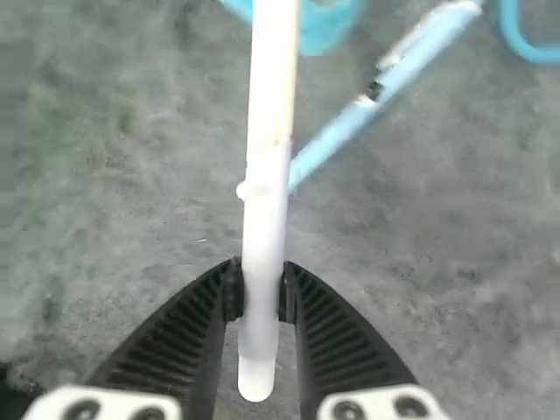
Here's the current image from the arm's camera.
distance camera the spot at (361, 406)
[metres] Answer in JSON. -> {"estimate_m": 0.075}
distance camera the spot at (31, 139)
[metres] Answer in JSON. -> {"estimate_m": 0.187}
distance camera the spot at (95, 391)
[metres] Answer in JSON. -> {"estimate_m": 0.074}
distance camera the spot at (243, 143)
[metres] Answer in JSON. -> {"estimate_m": 0.193}
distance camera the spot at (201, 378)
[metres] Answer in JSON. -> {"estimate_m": 0.083}
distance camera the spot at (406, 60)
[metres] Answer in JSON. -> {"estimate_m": 0.181}
